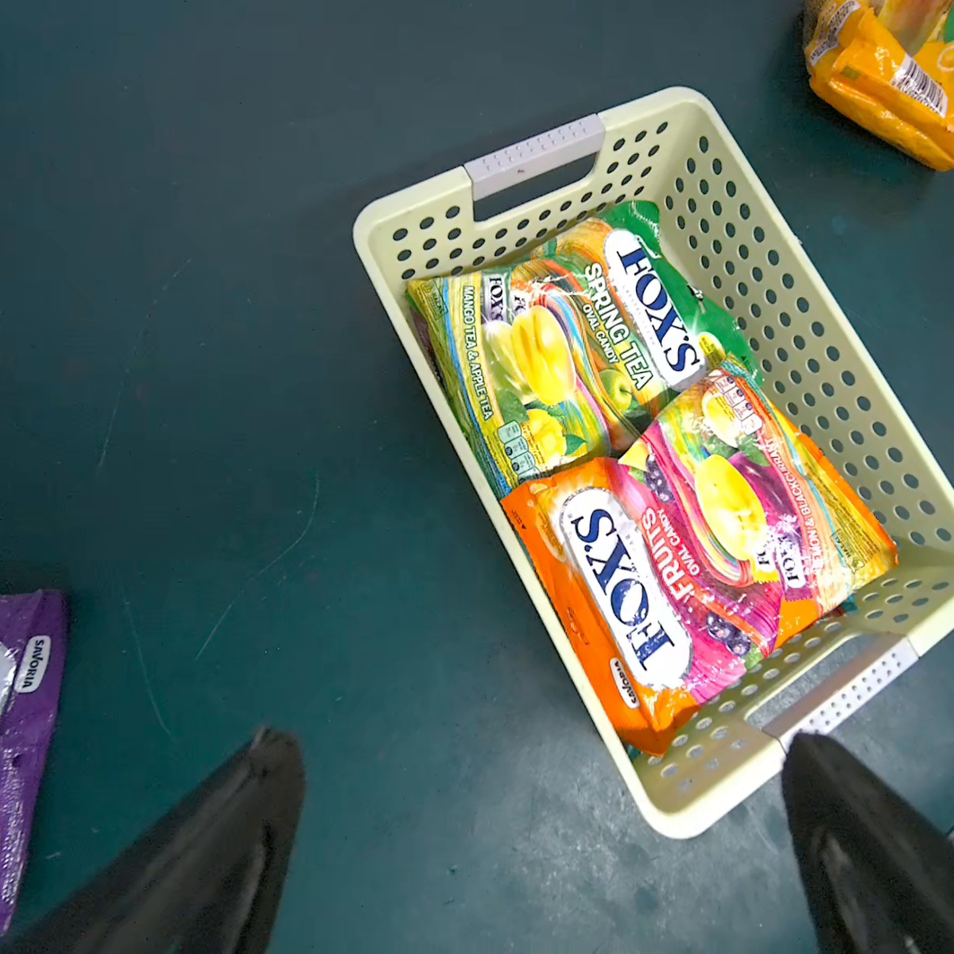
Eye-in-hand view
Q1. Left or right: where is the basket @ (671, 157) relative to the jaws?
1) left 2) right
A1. 2) right

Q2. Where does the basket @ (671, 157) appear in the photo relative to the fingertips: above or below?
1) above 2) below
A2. 1) above

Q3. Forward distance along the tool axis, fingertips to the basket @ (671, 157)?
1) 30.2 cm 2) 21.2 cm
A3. 1) 30.2 cm

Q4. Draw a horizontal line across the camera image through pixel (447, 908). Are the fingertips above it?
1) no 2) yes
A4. 2) yes

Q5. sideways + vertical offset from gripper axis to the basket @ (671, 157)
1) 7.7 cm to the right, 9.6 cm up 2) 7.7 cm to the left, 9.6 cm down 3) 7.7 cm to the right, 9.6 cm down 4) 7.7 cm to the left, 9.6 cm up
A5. 1) 7.7 cm to the right, 9.6 cm up

